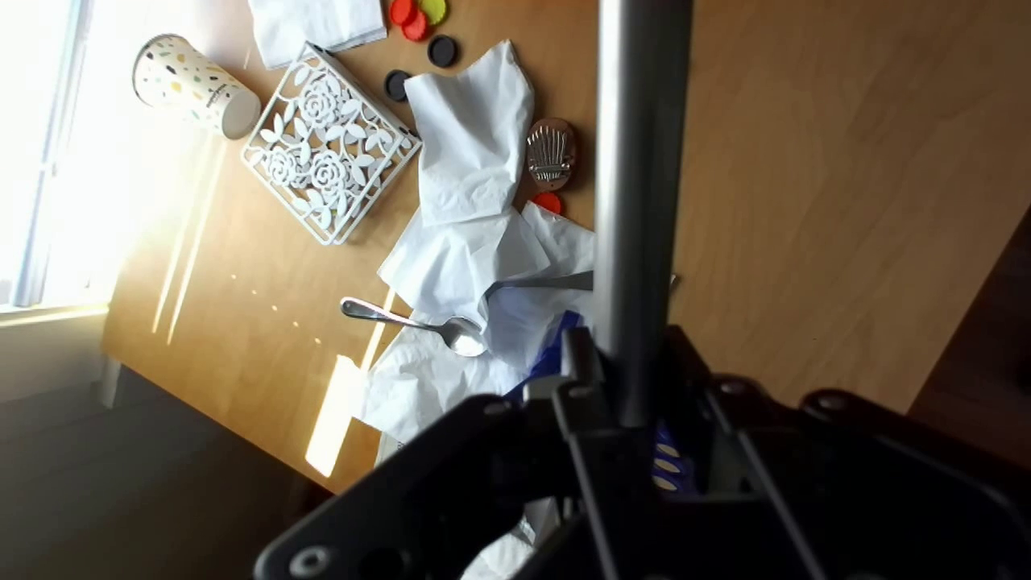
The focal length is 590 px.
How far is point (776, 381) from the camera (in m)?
0.546
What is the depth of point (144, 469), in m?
1.036
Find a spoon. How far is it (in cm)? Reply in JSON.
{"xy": [460, 331], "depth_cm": 62.9}
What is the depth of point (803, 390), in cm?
53.9
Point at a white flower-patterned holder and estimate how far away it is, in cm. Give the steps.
Position in the image: (331, 146)
Edge pixels: (269, 103), (381, 193)
Size in the image = √((381 - 269)² + (193 - 103)²) = 144 px
Actual size ≈ 15.8 cm
Depth = focal length · actual size / size in the image = 590 · 15.8 / 144 = 64.7 cm
